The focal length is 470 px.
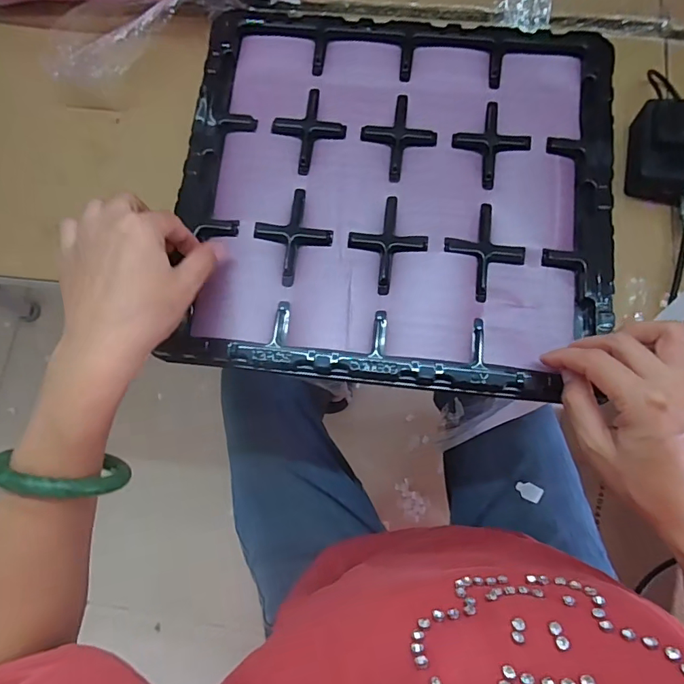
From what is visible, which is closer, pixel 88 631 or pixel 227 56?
pixel 227 56

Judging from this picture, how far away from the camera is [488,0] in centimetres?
46.6

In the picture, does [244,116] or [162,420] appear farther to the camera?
[162,420]

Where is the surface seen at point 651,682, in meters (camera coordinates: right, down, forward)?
(0.149, 0.164, 0.218)

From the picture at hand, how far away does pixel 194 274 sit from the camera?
1.117 feet

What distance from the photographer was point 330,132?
42.5 cm

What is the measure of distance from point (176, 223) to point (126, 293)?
0.090 m

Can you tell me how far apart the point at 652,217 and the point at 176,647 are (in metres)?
1.166

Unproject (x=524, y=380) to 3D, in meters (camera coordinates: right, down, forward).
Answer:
(0.142, 0.030, 0.360)

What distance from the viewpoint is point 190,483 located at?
1.127 metres

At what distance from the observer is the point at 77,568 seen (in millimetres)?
316

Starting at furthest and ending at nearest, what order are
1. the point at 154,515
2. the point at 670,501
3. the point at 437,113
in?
the point at 154,515 → the point at 437,113 → the point at 670,501

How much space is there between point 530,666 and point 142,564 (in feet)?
3.343

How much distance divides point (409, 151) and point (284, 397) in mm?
331

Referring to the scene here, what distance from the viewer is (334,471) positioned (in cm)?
60.2

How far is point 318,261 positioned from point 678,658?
342mm

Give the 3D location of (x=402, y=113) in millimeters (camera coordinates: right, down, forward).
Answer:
(55, -209, 434)

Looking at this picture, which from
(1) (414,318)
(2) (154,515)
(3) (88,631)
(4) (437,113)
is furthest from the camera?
(2) (154,515)

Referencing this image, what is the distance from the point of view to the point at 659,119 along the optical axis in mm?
399

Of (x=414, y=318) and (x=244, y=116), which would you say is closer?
(x=414, y=318)

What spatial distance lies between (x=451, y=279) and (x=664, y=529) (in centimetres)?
22.6

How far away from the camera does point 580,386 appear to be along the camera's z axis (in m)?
0.328

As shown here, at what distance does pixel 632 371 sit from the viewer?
299 millimetres
